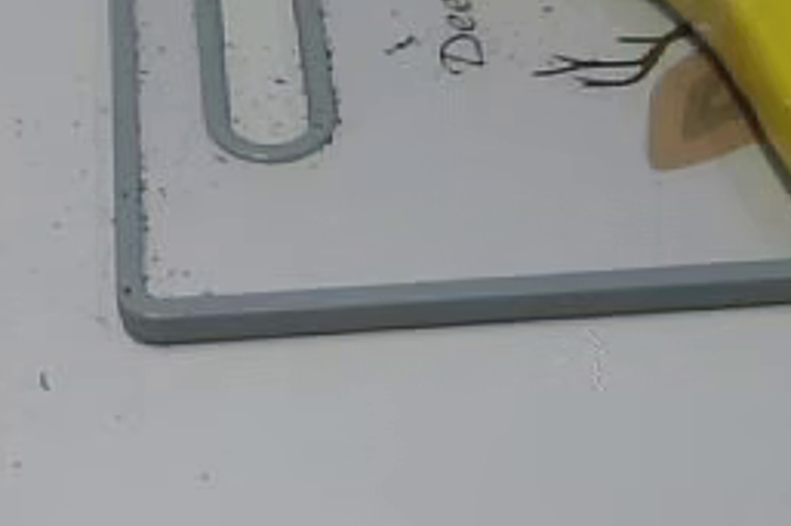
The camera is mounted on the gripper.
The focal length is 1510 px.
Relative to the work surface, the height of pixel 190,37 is 0 mm.
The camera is 333 mm above the work surface.
